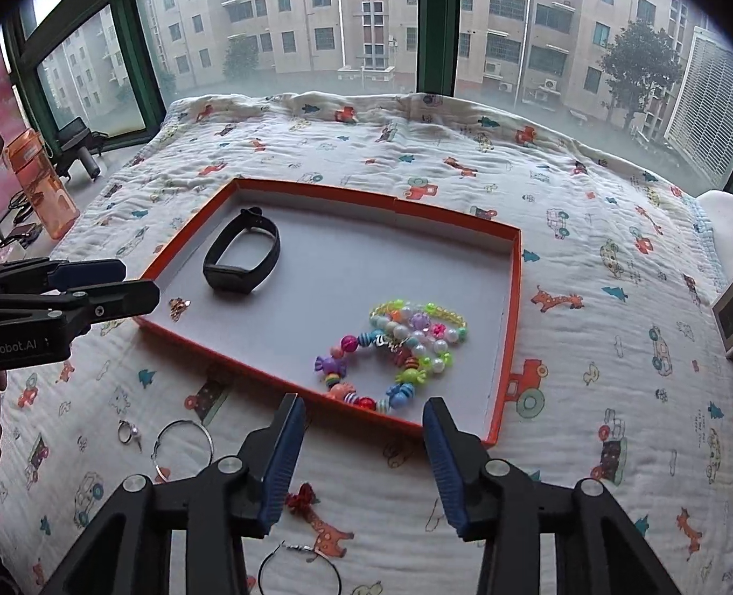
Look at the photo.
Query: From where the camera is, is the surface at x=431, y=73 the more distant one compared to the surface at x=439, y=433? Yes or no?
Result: Yes.
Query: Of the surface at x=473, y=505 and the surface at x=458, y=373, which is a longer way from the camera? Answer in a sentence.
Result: The surface at x=458, y=373 is further away.
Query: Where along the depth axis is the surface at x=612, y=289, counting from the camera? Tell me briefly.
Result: Estimated at 0.258 metres.
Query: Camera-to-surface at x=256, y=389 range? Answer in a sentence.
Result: Its depth is about 0.213 metres.
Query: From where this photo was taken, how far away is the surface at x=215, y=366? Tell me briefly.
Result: Close to 0.224 metres.
